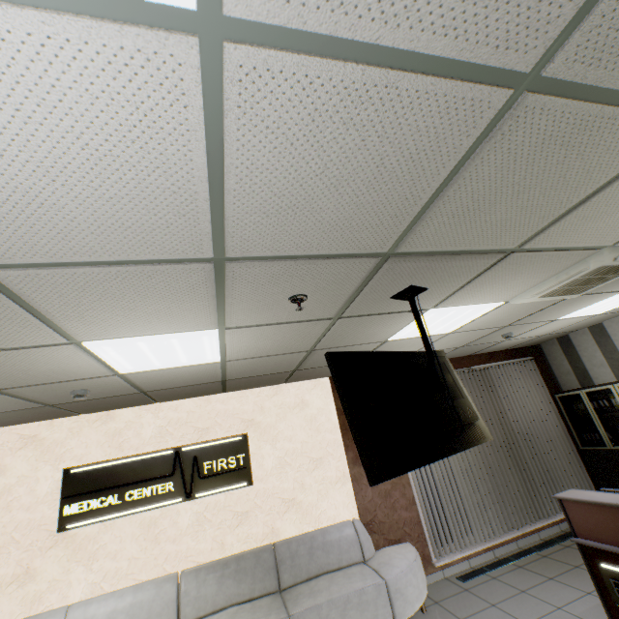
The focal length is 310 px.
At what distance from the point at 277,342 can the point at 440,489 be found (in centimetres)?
422

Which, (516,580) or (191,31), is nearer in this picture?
(191,31)

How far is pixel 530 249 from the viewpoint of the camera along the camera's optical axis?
2256 millimetres

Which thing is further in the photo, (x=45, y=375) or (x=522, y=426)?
(x=522, y=426)

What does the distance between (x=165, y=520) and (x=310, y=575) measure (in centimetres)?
211

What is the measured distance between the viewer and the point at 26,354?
7.27 feet

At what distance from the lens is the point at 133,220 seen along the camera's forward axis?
1.24m

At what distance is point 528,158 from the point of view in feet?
4.43

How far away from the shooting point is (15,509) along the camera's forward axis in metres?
3.96

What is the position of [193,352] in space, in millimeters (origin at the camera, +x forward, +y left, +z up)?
(2898, 1082, -403)

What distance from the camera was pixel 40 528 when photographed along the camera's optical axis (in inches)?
155

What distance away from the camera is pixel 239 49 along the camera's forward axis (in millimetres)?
782

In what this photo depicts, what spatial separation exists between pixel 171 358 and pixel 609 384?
706cm

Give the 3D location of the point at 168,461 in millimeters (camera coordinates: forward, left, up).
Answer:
(4516, 2053, -2223)

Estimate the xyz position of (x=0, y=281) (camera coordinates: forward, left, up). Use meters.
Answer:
(1.45, 1.45, 0.13)

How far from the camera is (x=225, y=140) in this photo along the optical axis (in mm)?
1001

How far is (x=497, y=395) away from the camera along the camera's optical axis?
6.19 m

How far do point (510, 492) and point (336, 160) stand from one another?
6715 millimetres

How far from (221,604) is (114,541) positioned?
62.9 inches

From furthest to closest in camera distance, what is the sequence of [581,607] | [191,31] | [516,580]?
[516,580], [581,607], [191,31]

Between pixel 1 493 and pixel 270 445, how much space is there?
349 cm

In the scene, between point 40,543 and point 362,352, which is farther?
point 40,543

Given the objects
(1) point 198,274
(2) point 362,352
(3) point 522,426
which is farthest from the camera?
(3) point 522,426
